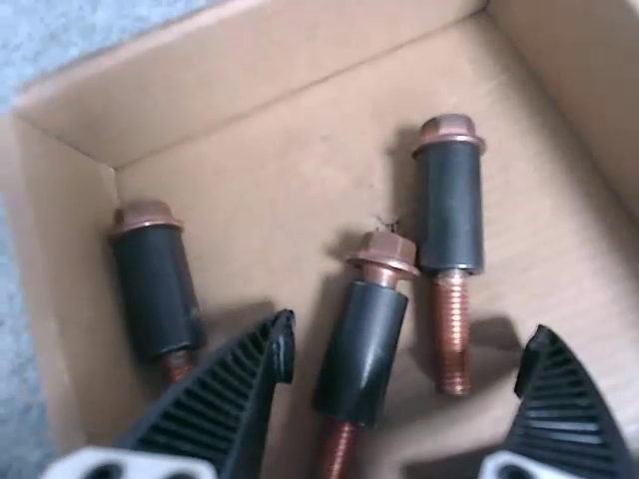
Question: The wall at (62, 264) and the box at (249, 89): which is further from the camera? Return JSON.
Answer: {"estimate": "box"}

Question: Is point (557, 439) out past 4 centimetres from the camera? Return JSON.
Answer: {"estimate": true}

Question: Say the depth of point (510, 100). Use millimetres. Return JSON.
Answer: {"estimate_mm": 142}

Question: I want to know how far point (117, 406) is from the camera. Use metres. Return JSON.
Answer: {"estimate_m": 0.105}

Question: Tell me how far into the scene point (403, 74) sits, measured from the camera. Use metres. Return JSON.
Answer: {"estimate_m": 0.148}

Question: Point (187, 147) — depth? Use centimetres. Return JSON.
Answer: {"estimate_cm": 14.8}

